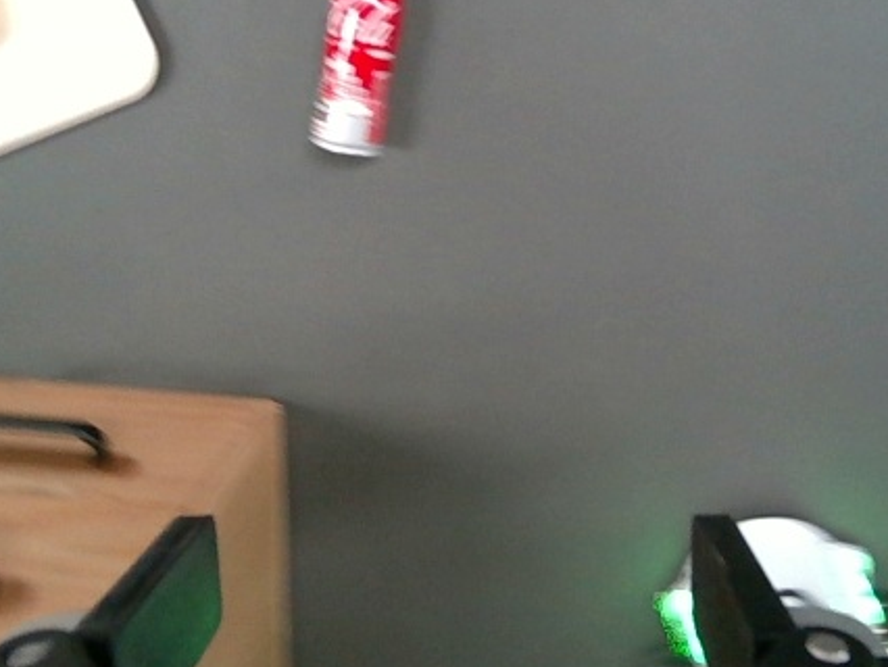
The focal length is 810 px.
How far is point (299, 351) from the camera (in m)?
0.696
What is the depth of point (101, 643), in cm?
10.5
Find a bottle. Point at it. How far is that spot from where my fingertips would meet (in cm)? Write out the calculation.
Where the fingertips would meet: pixel (446, 531), depth ~ 15.5 cm
Bottle: pixel (365, 15), depth ~ 58.0 cm
Forward = object depth - fingertip depth = 58.0 - 15.5 = 42.5 cm
Right of the fingertips ~ -8.5 cm
Down from the fingertips ~ -22.7 cm
Straight-line distance = sqrt(forward**2 + right**2 + down**2) = sqrt(42.5**2 + (-8.5)**2 + (-22.7)**2) = 48.9 cm
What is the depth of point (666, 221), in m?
0.663
